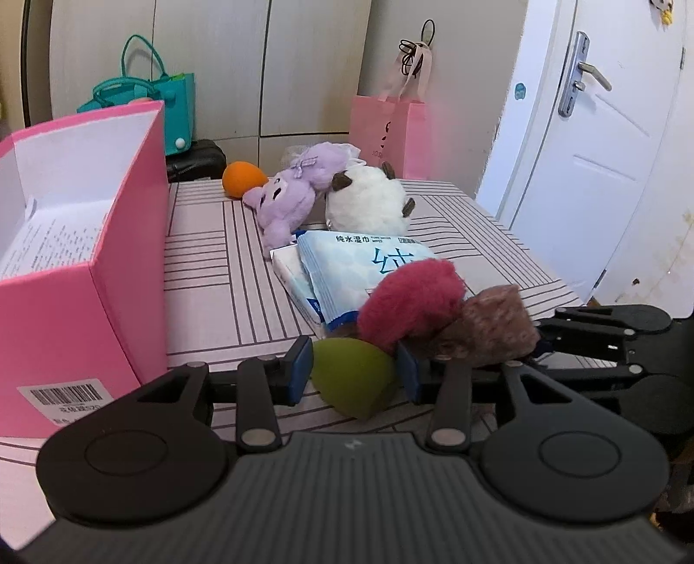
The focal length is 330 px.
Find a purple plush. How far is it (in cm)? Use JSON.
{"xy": [283, 202], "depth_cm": 26.7}
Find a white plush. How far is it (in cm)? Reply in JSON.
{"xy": [369, 206], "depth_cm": 26.0}
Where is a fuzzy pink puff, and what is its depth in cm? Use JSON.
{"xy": [417, 298], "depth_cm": 14.6}
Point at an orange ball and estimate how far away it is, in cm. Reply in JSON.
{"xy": [239, 177], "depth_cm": 32.1}
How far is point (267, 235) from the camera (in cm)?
26.4
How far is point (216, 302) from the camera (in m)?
0.22
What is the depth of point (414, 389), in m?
0.11
